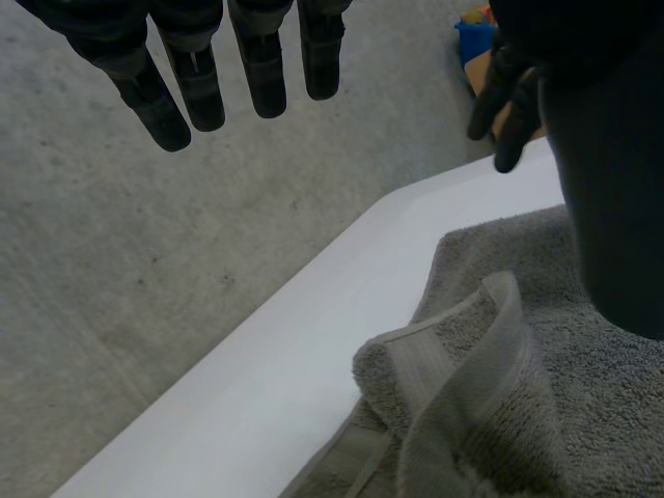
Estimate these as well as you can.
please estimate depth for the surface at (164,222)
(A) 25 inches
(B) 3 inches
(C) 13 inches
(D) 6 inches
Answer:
(A) 25 inches
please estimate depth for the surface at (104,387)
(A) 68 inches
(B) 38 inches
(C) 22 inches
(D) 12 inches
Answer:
(C) 22 inches
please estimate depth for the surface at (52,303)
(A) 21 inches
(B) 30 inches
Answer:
(A) 21 inches
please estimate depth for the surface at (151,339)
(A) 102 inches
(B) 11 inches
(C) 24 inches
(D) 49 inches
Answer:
(C) 24 inches
